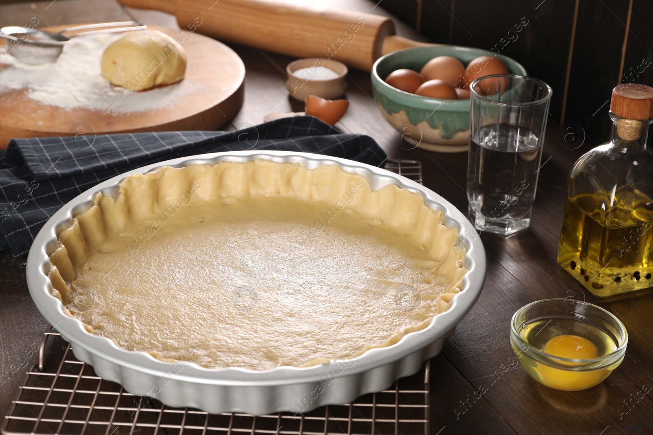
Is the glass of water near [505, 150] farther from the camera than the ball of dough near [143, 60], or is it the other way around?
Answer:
The ball of dough, it's more distant.
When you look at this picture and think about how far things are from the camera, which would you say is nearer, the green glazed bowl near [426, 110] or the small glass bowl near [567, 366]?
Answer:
The small glass bowl sits closer.
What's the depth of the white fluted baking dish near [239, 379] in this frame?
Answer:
That's 57.4 centimeters.
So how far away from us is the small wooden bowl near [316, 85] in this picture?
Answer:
Roughly 99.3 centimeters from the viewpoint.
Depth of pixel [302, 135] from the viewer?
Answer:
About 87.8 centimeters.
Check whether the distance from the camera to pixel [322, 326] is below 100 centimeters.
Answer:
yes
